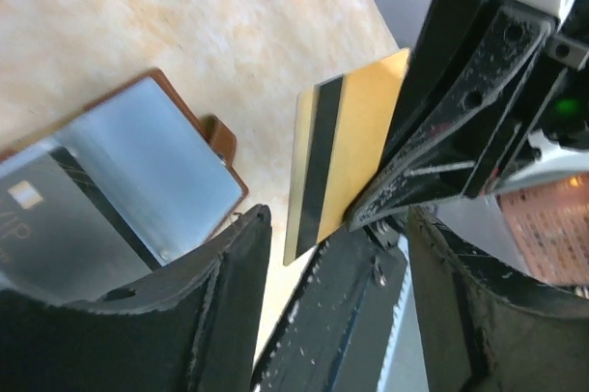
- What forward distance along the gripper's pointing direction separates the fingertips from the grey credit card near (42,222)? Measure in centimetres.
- 1.6 centimetres.
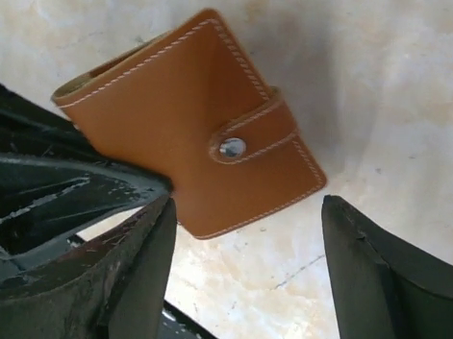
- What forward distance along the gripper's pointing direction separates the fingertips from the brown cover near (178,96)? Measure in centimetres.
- 3.8 centimetres.
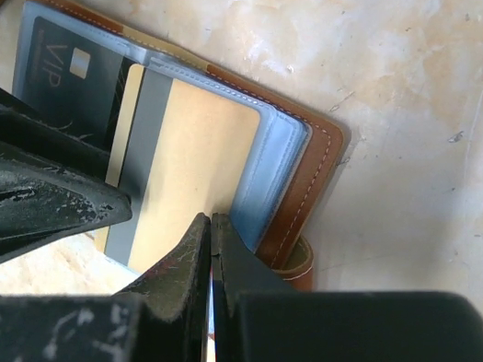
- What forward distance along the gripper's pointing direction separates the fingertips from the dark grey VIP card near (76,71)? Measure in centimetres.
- 5.9 centimetres.
